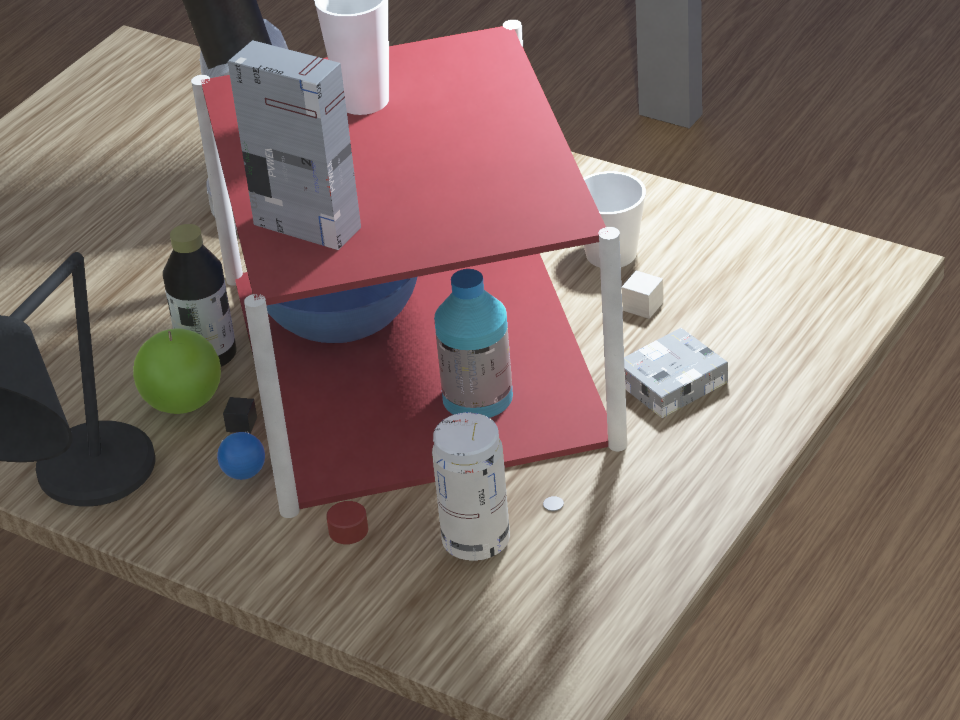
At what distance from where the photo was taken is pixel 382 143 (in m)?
2.128

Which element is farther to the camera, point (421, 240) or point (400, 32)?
point (400, 32)

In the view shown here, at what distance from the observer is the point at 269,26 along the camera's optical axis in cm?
240.9

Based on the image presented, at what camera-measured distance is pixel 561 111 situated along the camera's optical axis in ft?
13.283

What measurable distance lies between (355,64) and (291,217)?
19.7 cm

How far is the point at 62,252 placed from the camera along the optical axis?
8.039ft

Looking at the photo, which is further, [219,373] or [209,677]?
[209,677]

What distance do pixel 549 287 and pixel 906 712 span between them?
36.06 inches

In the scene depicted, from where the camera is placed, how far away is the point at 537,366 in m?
2.235

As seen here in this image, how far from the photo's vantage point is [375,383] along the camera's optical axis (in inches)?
87.87

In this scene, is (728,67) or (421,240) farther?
(728,67)

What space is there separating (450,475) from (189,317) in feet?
1.286

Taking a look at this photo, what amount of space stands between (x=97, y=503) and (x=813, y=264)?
763 millimetres

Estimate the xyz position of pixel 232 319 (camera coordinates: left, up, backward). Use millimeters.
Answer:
(252, 41, -2339)

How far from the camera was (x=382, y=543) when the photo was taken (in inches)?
81.42

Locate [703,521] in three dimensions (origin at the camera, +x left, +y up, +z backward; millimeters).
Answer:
(-200, -145, -2061)

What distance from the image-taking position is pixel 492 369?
214.7cm
